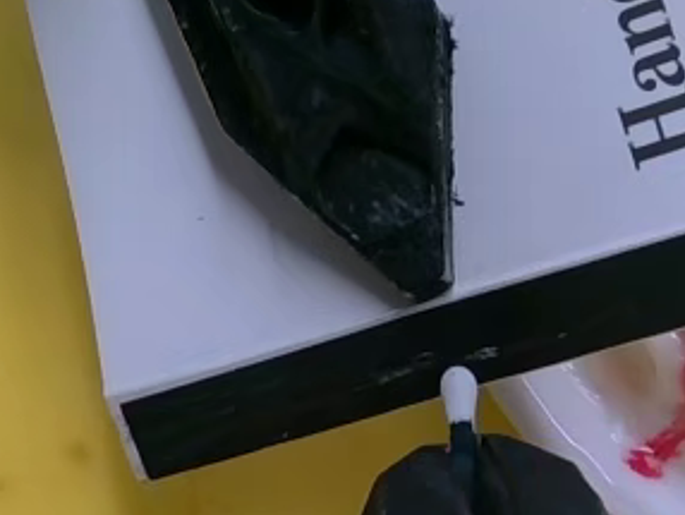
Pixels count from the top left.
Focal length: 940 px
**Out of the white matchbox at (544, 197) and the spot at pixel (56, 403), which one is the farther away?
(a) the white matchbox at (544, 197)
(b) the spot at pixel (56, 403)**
(b)

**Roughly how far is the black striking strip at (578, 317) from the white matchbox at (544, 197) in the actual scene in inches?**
0.6 inches

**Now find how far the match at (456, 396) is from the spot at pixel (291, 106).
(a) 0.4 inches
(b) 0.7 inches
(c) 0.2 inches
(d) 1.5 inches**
(d)

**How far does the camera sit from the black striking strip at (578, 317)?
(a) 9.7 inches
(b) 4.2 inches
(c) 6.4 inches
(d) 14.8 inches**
(b)

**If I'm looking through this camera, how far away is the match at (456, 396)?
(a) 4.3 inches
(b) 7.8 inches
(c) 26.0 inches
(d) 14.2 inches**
(a)

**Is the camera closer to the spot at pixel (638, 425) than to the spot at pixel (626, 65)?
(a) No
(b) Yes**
(a)

